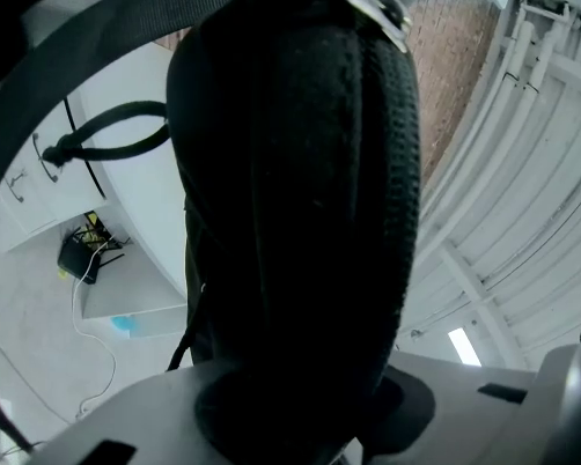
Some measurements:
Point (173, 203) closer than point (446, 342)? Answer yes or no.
yes
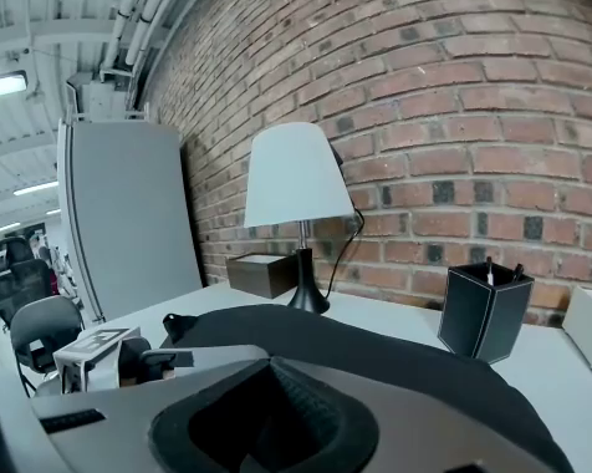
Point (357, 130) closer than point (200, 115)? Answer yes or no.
yes
